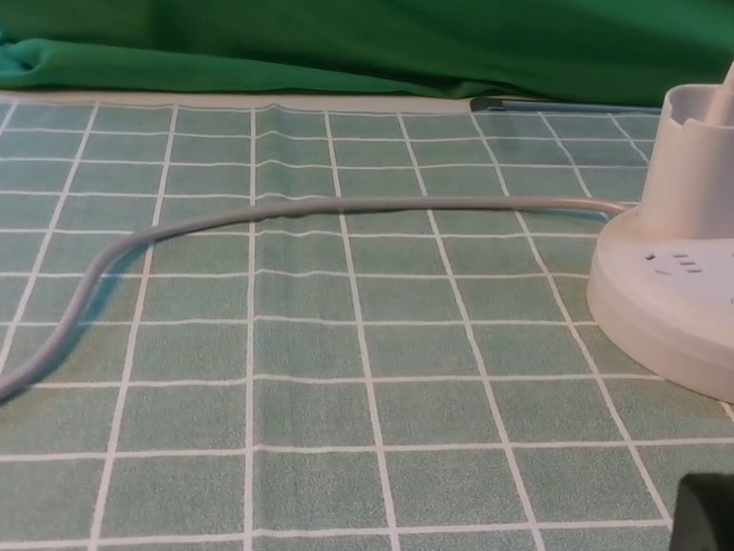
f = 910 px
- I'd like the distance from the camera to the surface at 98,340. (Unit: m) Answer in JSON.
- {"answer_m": 0.38}
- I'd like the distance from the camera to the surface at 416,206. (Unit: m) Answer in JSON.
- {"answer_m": 0.50}
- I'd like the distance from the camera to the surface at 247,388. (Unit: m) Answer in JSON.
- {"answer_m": 0.36}
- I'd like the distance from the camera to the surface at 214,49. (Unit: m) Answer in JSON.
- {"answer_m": 0.64}
